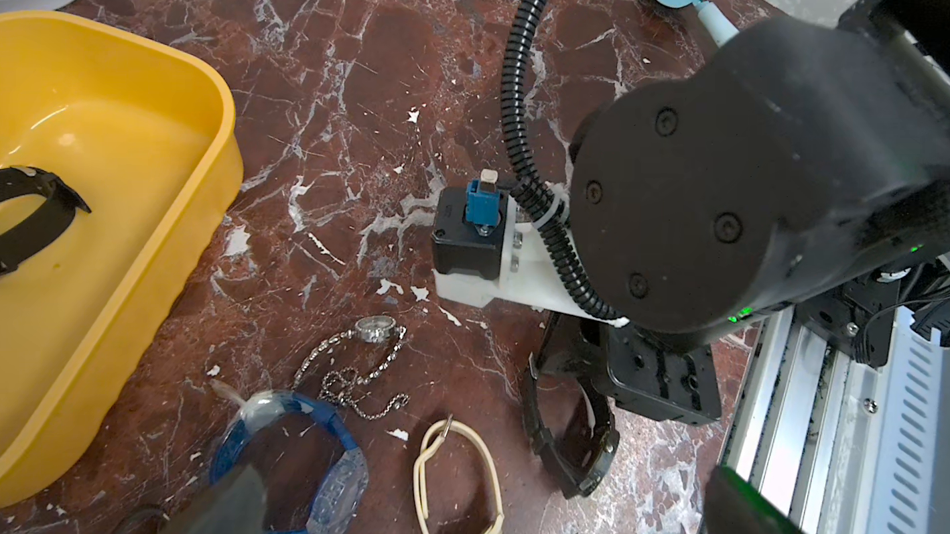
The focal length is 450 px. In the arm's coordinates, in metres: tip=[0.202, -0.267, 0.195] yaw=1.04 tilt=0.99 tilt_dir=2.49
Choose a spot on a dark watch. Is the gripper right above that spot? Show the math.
Dark watch: pixel (572, 436)
Where the gripper would land: (429, 500)
Offset right in the image ≈ 0.087 m
Offset up in the image ≈ 0.033 m
Image right, in the arm's axes = (cos(yaw), sin(yaw)) = (cos(1.04), sin(1.04)) = (0.506, 0.862)
Image up, in the arm's axes = (-sin(yaw), cos(yaw)) = (-0.862, 0.506)
Move = offset right × image right + offset up × image up = 0.087 × (0.506, 0.862) + 0.033 × (-0.862, 0.506) = (0.016, 0.092) m
Target = tip + move = (0.202, -0.267) + (0.016, 0.092) = (0.218, -0.175) m
Length of the move = √(0.016² + 0.092²) = 0.093 m
Lined up (within 0.02 m)? 0.093 ≥ 0.02, so no
